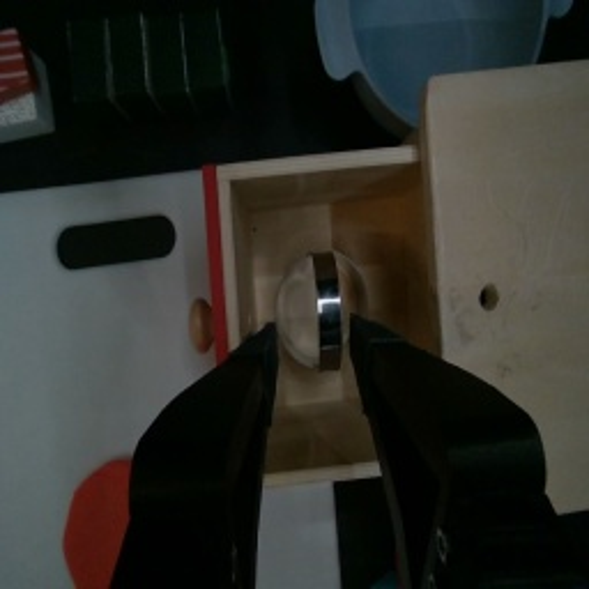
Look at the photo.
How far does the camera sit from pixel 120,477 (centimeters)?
24.6 cm

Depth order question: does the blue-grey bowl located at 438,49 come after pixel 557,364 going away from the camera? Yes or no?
Yes

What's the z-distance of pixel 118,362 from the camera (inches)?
9.9 in

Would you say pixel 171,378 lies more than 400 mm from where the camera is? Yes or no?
No

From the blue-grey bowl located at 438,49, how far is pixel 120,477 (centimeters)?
32.0 cm

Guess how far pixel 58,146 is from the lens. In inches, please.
10.1 in

